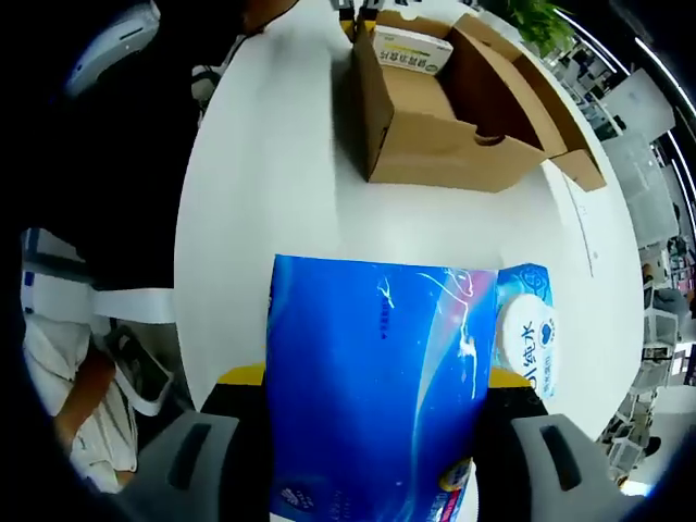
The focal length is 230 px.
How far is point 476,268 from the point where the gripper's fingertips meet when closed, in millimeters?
145

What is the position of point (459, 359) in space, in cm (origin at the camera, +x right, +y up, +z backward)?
(3.3, -3.3, -7.0)

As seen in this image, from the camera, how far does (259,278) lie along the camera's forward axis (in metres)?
0.177

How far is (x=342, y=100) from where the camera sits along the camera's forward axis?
8.80 inches

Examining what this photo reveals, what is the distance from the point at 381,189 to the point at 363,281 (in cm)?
15.4

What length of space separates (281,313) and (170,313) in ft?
0.588

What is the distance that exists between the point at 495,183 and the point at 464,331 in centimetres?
20.1

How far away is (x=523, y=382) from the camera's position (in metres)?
0.075

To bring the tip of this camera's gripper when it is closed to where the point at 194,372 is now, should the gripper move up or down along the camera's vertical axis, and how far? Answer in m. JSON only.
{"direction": "down", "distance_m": 0.042}

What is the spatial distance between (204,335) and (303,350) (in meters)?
0.153

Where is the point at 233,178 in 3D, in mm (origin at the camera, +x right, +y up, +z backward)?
(-128, 86, -187)

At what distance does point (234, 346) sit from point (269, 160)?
0.177 meters

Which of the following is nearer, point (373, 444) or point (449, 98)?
point (373, 444)

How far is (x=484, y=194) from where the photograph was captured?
228 millimetres

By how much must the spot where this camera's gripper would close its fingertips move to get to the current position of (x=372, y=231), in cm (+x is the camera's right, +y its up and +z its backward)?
(-0.4, 8.6, -7.1)

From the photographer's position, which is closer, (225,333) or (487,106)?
(225,333)

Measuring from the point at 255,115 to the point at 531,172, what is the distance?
385 millimetres

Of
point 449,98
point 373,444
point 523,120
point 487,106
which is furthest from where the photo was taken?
point 449,98

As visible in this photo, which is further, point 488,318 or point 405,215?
point 405,215

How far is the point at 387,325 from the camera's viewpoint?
7.2 centimetres

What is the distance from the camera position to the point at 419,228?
206mm

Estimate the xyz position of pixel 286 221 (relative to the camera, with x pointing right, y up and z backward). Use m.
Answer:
(-0.067, 0.039, -0.189)

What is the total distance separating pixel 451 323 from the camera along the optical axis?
0.072 metres

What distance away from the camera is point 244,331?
167mm

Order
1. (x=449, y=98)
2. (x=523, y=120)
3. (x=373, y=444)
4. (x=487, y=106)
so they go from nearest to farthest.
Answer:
(x=373, y=444)
(x=523, y=120)
(x=487, y=106)
(x=449, y=98)

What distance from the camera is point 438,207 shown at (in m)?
0.214

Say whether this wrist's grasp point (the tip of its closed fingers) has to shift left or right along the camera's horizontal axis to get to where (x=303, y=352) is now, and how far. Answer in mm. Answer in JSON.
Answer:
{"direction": "left", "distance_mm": 31}
